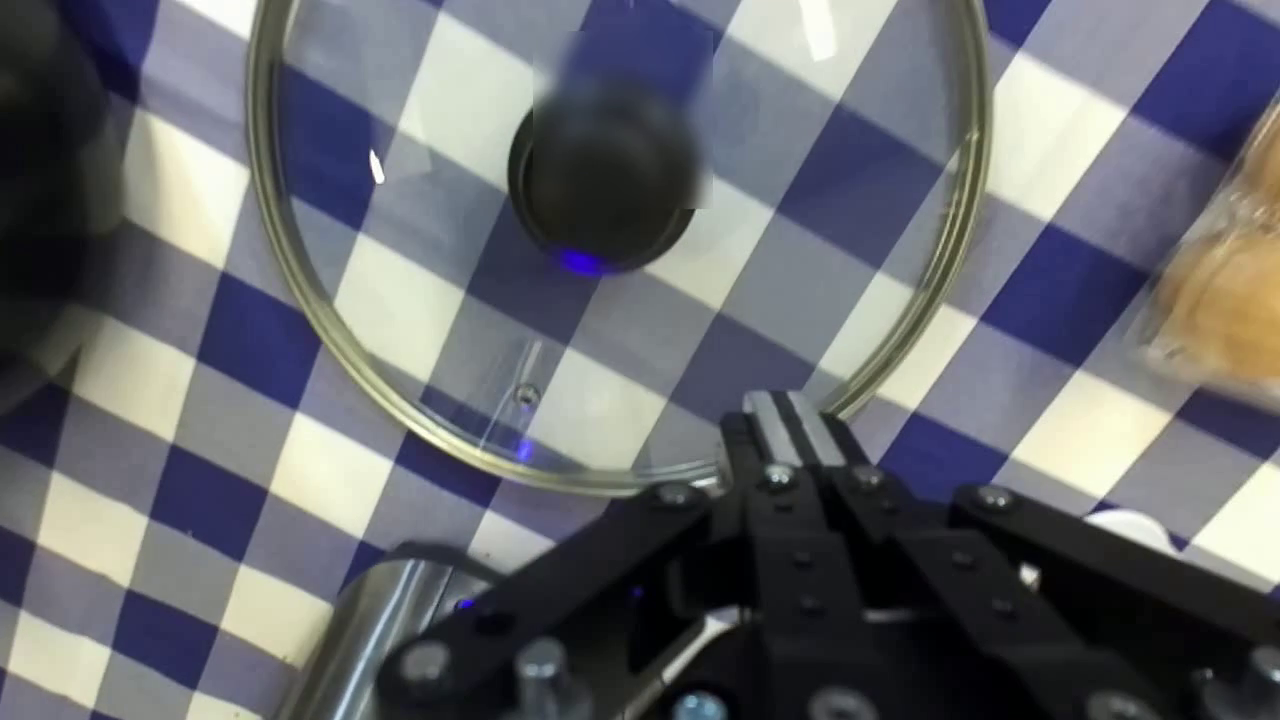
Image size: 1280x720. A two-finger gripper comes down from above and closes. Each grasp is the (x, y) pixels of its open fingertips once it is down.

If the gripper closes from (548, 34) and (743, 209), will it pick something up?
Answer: No

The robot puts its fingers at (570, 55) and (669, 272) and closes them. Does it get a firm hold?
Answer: Yes

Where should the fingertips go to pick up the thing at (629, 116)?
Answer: [[508, 87], [698, 258]]

